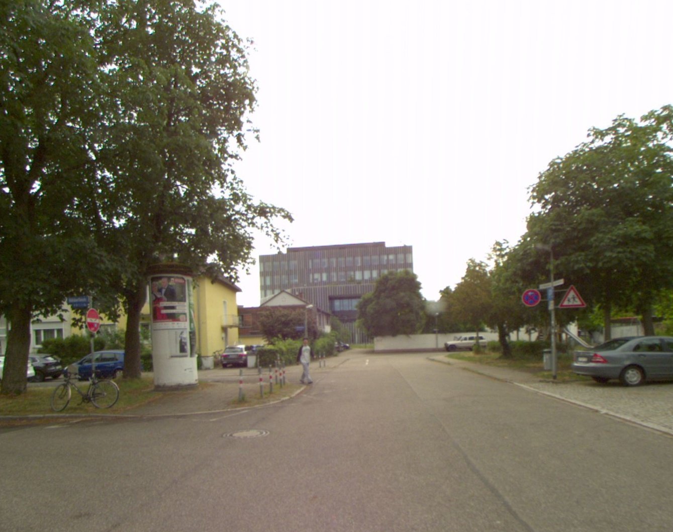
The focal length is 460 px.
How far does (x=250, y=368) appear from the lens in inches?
1107

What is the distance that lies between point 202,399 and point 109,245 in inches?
222

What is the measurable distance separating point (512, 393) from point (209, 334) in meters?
24.2

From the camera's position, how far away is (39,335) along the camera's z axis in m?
32.3

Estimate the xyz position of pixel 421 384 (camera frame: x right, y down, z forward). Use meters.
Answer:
(3.00, 4.23, 15.81)

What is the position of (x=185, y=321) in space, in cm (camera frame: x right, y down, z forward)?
(-487, 180, 1448)

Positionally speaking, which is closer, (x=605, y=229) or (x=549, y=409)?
(x=549, y=409)

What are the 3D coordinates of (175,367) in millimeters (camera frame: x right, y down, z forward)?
(-5132, 3217, 14039)

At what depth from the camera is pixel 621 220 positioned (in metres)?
14.9

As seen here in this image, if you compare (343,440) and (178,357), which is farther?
(178,357)

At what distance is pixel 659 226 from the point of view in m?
14.7

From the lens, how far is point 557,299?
18303 mm

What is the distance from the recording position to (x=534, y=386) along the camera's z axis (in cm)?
1484

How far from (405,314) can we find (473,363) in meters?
26.9

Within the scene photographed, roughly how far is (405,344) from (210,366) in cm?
3292

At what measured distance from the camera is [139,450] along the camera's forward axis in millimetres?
6887

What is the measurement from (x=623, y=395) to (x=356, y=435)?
336 inches

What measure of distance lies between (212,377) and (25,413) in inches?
545

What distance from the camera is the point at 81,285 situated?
501 inches

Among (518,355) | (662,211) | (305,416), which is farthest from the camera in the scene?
(518,355)

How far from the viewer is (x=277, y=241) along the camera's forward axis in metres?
18.6

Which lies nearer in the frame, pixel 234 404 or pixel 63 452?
pixel 63 452

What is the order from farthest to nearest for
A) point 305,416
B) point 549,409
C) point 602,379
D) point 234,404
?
1. point 602,379
2. point 234,404
3. point 549,409
4. point 305,416
